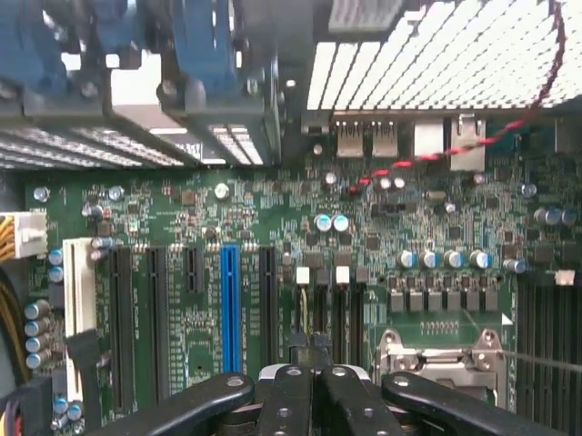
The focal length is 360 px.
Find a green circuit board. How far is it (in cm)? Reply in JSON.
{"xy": [168, 209], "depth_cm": 19.8}
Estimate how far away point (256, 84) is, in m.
0.089
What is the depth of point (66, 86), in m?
0.086
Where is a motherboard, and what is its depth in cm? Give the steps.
Location: (211, 265)
Edges: (31, 284), (567, 268)
Size in pixels = √((567 − 31)² + (284 − 268)²) = 536 px
Real size ≈ 30.0 cm
Depth = focal length × real size / size in pixels = 360 × 30.0 / 536 = 20.1 cm
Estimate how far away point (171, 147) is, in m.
0.140
